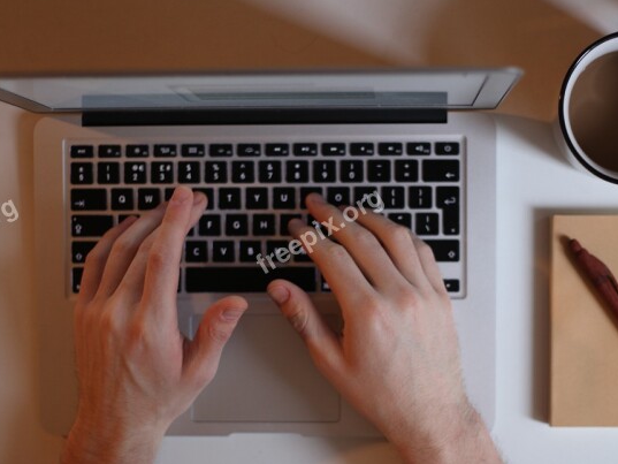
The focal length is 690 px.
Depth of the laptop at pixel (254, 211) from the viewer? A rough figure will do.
Approx. 464 mm.
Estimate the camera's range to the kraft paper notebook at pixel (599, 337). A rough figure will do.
Approx. 484 mm.
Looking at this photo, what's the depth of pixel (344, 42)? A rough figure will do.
Approx. 491 mm.
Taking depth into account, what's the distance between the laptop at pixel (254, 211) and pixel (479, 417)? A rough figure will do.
Approx. 208 mm.
